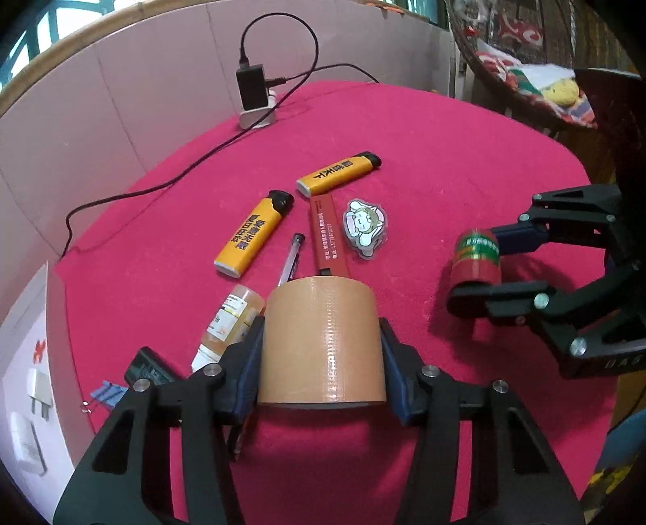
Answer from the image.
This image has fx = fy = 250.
extra depth of the spot at pixel (125, 351) over the spot at pixel (311, 322)	47 mm.
nearer item, the spot at pixel (222, 180) vs the spot at pixel (427, 375)	The spot at pixel (427, 375).
distance from the spot at pixel (200, 87) to the spot at pixel (427, 375)	456 mm.
front-most of the spot at pixel (200, 87), the spot at pixel (311, 332)	The spot at pixel (311, 332).
